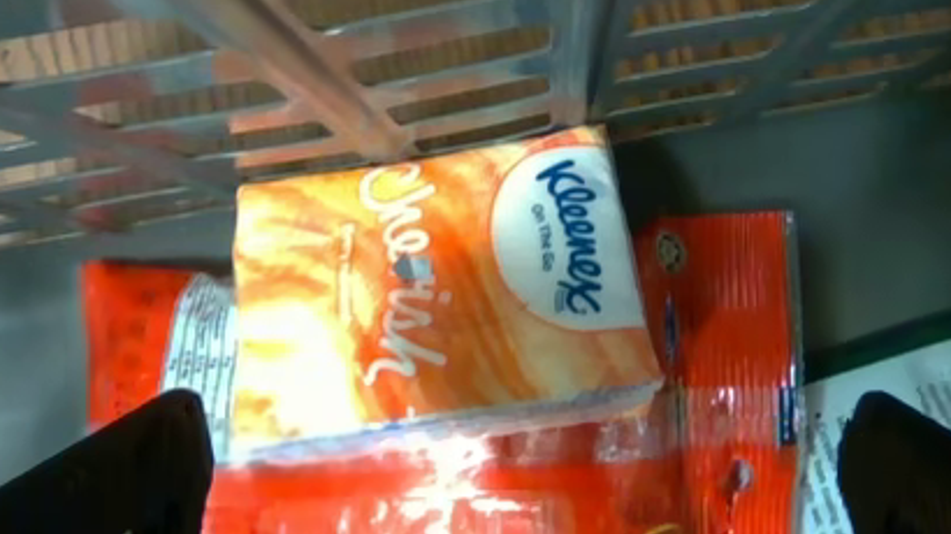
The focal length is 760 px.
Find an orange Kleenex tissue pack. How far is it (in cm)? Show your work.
Position in the image: (446, 296)
Edges: (235, 319), (631, 256)
Size in pixels = √((631 - 235)² + (319 - 256)²) = 401 px
Real size ≈ 7.1 cm
Distance from the camera = focal length × real size / size in pixels = 760 × 7.1 / 401 = 13.5 cm
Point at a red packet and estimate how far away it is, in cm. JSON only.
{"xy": [722, 426], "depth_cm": 16.2}
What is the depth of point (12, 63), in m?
0.077
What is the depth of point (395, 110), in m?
0.116
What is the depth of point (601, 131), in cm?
14.7
